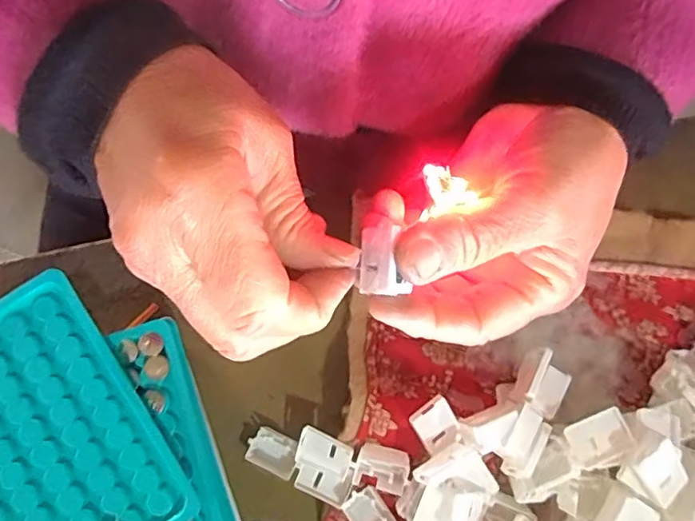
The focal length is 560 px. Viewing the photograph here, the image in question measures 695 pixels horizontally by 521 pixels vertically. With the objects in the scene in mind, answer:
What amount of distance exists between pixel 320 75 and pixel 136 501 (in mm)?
204

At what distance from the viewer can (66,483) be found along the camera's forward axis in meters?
0.250

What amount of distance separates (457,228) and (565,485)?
5.28 inches

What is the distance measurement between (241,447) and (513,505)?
13.9cm

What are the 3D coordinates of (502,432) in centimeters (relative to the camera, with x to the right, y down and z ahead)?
(7.0, 7.8, 25.5)

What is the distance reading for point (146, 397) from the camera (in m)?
0.262

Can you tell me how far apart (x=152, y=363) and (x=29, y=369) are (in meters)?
0.054

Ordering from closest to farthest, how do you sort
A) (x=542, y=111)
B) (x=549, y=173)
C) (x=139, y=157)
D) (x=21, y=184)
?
1. (x=139, y=157)
2. (x=549, y=173)
3. (x=542, y=111)
4. (x=21, y=184)

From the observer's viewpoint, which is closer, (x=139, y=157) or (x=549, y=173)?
(x=139, y=157)

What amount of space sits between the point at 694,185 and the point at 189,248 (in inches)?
11.82

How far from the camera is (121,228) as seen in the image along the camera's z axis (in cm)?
18.2

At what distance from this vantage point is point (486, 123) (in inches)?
10.18

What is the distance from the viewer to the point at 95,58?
190 millimetres

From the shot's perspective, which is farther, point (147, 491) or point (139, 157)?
point (147, 491)

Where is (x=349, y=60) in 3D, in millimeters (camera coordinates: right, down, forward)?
(1, -85, 241)

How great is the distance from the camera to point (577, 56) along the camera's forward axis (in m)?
0.239

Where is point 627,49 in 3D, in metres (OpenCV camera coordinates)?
(0.116, -0.087, 0.233)

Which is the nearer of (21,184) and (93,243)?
(93,243)

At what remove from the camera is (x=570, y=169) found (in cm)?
21.3

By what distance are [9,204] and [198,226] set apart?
3.464 feet

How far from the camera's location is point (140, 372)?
0.876 ft

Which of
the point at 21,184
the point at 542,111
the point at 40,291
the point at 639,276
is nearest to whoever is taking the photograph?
the point at 542,111

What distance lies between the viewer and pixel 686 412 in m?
0.263
